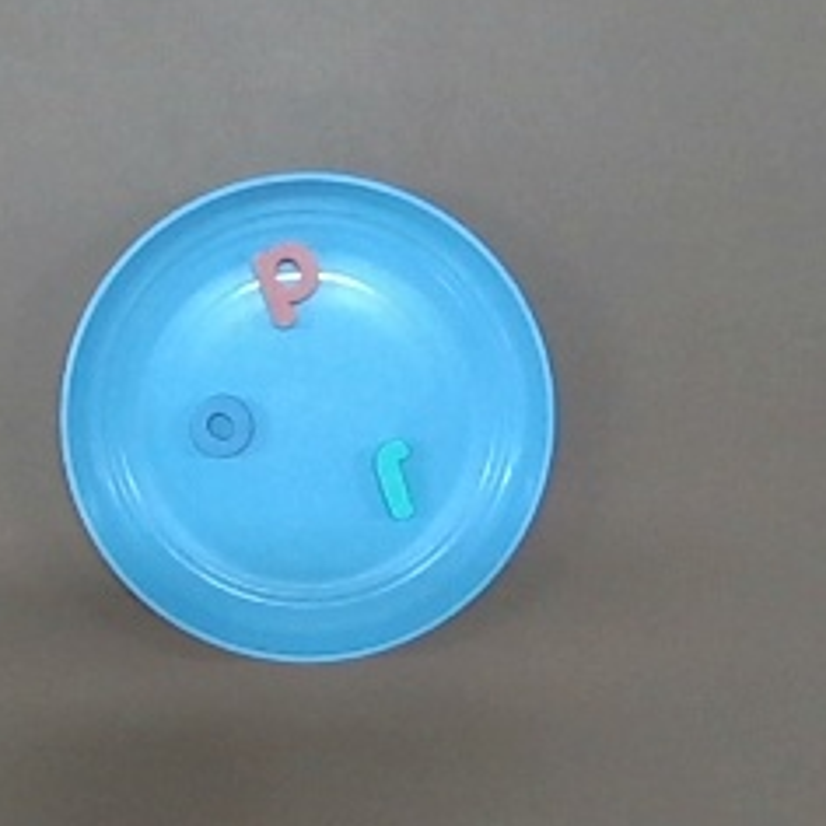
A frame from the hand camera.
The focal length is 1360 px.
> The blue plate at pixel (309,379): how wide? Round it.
roughly 19 centimetres
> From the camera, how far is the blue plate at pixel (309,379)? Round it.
That's 56 centimetres.
